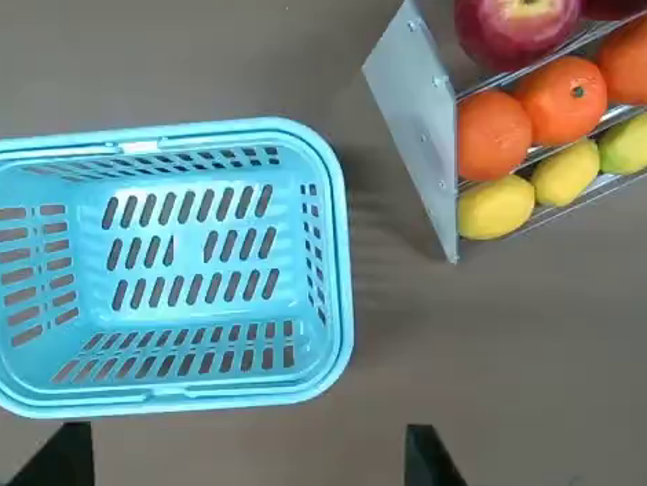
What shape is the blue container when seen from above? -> Rectangular with rounded corners
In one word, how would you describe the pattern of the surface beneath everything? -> Plain
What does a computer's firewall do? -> Filters network traffic
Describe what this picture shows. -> An empty light blue plastic basket sits on a plain brownish-grey surface near a metal rack holding red, orange and yellow fruit.
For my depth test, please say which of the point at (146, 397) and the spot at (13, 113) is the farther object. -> The spot at (13, 113).
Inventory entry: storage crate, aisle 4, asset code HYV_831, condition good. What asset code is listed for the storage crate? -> The asset code listed is HYV_831.
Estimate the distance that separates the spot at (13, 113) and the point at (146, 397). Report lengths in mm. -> 363 millimeters.
